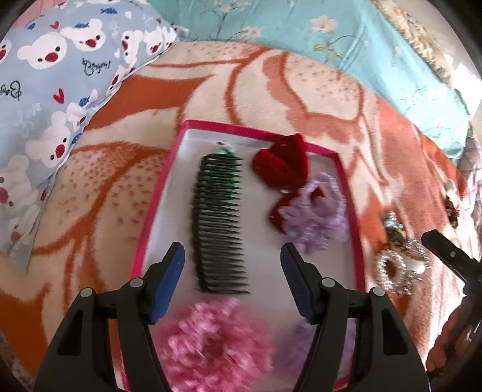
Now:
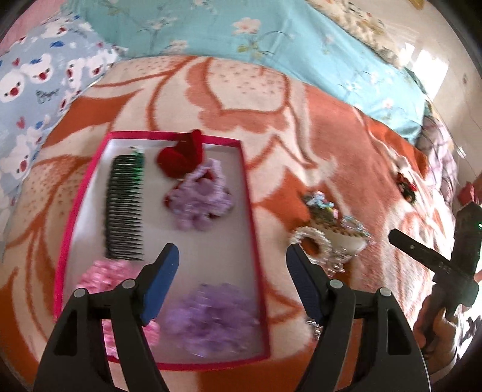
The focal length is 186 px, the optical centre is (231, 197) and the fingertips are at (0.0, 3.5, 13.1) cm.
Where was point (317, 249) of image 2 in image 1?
[394, 272]
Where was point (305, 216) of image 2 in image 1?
[384, 238]
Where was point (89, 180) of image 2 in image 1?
[165, 181]
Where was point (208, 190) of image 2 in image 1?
[326, 211]
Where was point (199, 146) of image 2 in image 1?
[304, 154]
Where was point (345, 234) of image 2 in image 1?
[411, 257]
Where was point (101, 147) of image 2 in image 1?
[177, 137]
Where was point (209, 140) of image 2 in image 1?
[308, 148]
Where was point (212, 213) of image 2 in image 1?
[329, 237]
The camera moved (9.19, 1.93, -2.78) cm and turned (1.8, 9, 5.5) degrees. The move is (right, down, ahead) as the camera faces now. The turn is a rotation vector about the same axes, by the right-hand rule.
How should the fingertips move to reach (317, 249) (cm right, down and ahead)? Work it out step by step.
Same point in image 1: (394, 272)
Lens distortion: too large to triangulate
Depth by eye ≈ 23.2 cm
Right of the camera ≈ 11.9 cm
Down from the camera ≈ 7.2 cm
From the fingertips = (right, down, depth) − fingertips = (11.9, 7.2, 23.2) − (0.0, 3.5, 13.1) = (11.9, 3.7, 10.1) cm
Between the fingers? no
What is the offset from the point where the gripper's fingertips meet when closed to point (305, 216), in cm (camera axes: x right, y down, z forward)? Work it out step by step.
Same point in image 1: (384, 238)
Lens distortion: too large to triangulate
Depth by eye ≈ 27.2 cm
Right of the camera ≈ 11.5 cm
Down from the camera ≈ 2.9 cm
From the fingertips = (right, down, depth) − fingertips = (11.5, 2.9, 27.2) − (0.0, 3.5, 13.1) = (11.5, -0.6, 14.1) cm
Between the fingers? no
